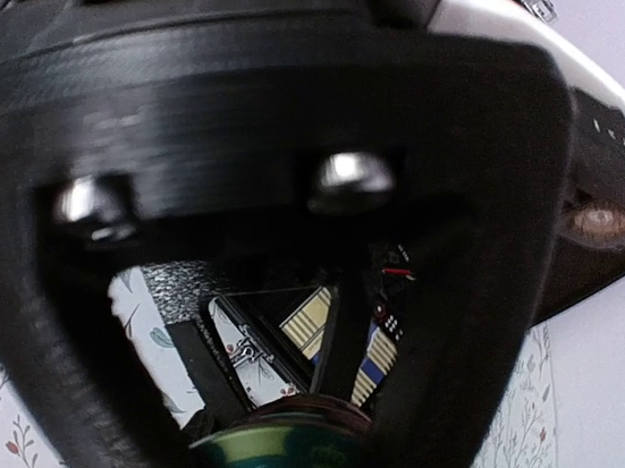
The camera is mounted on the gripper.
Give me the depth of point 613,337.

Close to 37.6 cm.

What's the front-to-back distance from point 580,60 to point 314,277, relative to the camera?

Estimated 3.7 cm.

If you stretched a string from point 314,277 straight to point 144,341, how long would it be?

20.5 cm

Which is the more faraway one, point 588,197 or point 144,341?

The farther one is point 144,341.

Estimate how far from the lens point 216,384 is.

9.3 cm or so.

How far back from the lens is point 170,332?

Roughly 9.5 cm.

